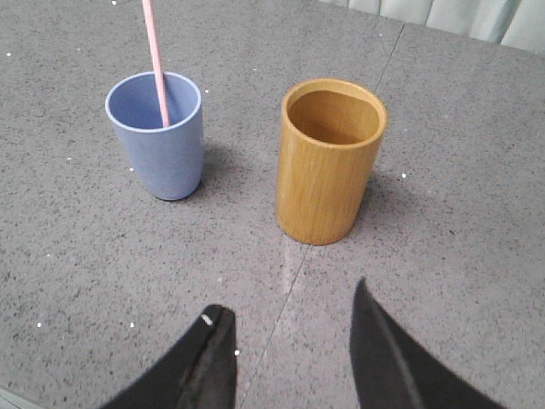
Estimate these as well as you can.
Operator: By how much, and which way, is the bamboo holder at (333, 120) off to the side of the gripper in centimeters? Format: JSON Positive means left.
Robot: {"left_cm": -4}
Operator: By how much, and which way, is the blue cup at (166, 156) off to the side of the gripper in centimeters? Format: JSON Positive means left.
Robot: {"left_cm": 10}
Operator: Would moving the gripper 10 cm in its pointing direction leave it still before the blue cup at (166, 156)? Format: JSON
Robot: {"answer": true}
